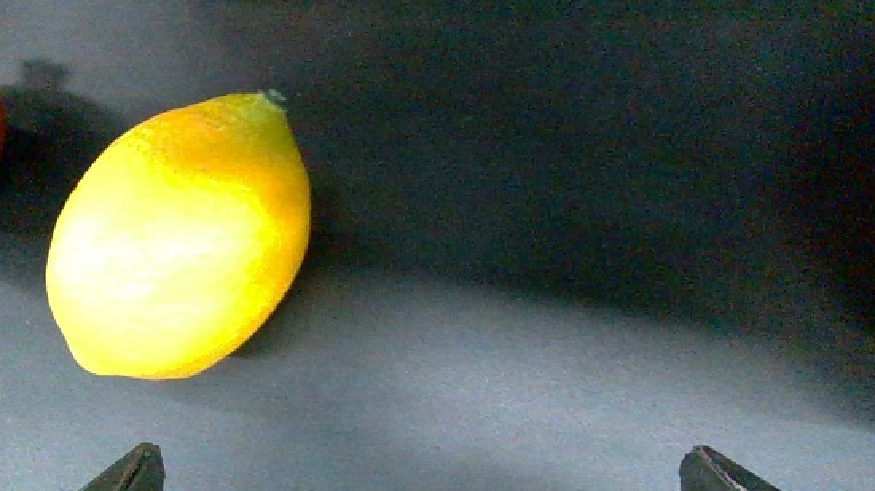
[request] I need the width of the yellow fruit. (Unit: centimeters) Leave out the unit.
[reply] 7.0
